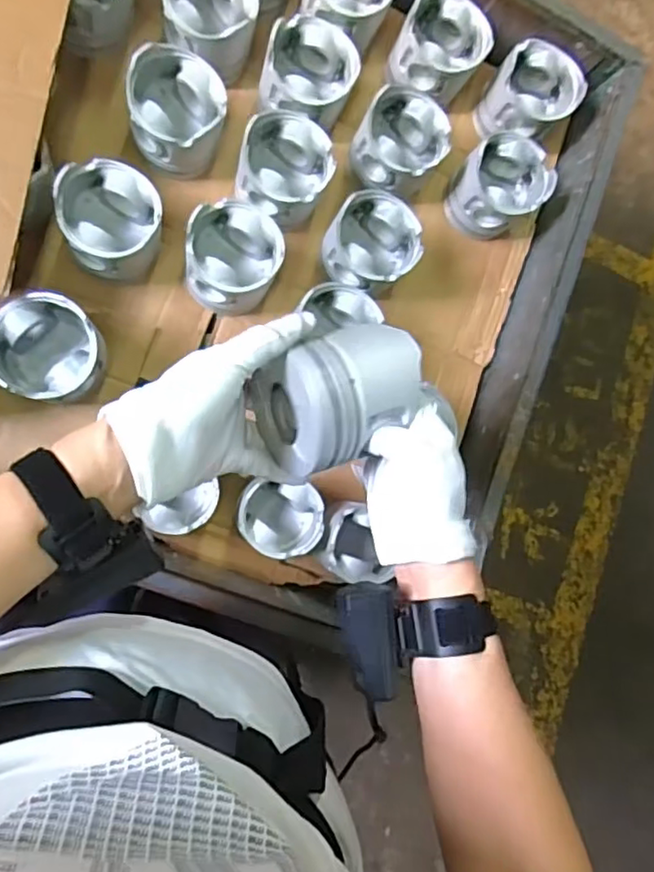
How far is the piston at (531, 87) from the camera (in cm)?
72.7
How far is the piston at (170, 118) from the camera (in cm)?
63.7
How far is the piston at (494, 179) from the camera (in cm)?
71.3
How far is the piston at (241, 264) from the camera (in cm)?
64.1
